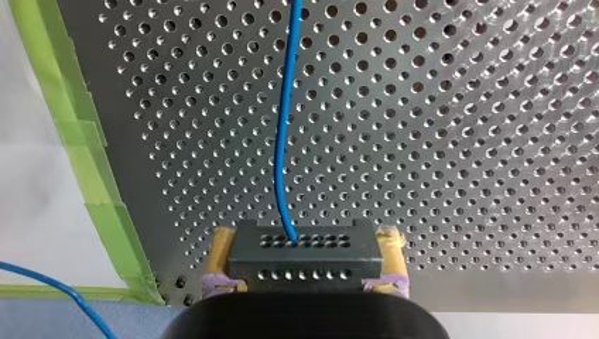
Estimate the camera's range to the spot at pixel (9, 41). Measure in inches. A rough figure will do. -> 13 in
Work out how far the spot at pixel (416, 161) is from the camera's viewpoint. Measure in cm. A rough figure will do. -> 35 cm
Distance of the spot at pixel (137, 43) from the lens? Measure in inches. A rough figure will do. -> 13 in
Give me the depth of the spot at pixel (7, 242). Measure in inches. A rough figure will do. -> 18 in
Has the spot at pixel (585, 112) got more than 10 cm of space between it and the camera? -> yes
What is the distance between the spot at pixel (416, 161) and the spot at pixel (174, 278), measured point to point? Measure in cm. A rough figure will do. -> 29 cm
